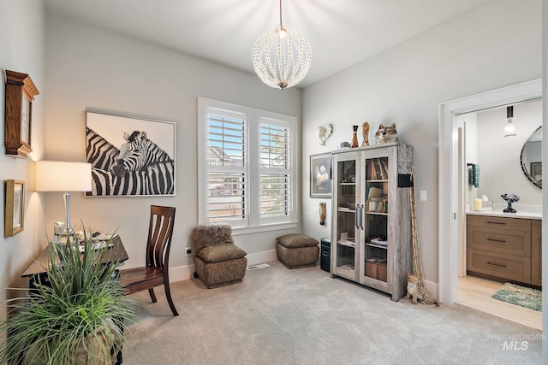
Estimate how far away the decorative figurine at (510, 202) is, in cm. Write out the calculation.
Endpoints: (510, 193), (510, 213)
Actual size ≈ 26.9 cm
Size in the image = 213 − 193 = 20 px
Focal length ≈ 270 px
Distance = focal length × actual size / size in the image = 270 × 26.9 / 20 = 363.1 cm
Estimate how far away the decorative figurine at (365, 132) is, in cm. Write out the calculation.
Endpoints: (365, 121), (365, 146)
Actual size ≈ 31.7 cm
Size in the image = 146 − 121 = 25 px
Distance = focal length × actual size / size in the image = 270 × 31.7 / 25 = 342.4 cm
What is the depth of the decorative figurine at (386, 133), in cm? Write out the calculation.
Endpoints: (374, 135), (397, 135)
Actual size ≈ 27.4 cm
Size in the image = 397 − 374 = 23 px
Distance = focal length × actual size / size in the image = 270 × 27.4 / 23 = 321.7 cm
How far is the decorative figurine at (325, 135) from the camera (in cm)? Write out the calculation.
Endpoints: (324, 124), (324, 145)
Actual size ≈ 33.5 cm
Size in the image = 145 − 124 = 21 px
Distance = focal length × actual size / size in the image = 270 × 33.5 / 21 = 430.7 cm
